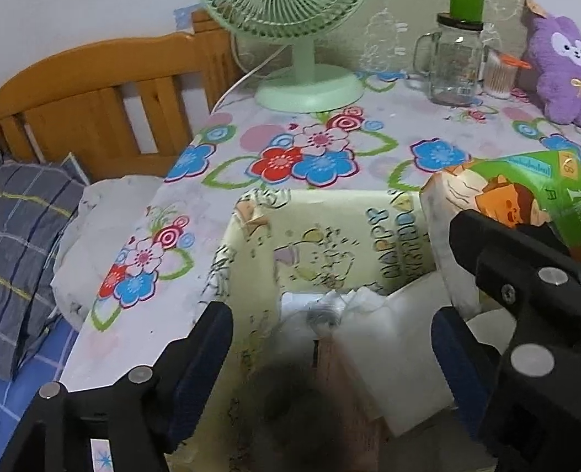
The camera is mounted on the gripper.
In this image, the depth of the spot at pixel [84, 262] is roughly 16.2 inches.
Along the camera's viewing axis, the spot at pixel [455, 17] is 14.4 inches out.
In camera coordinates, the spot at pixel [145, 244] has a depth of 12.1 inches.
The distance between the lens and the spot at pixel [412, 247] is 7.6 inches.
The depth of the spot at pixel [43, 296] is 23.2 inches.
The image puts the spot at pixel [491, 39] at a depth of 18.5 inches.
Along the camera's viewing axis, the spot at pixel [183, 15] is 20.8 inches out.
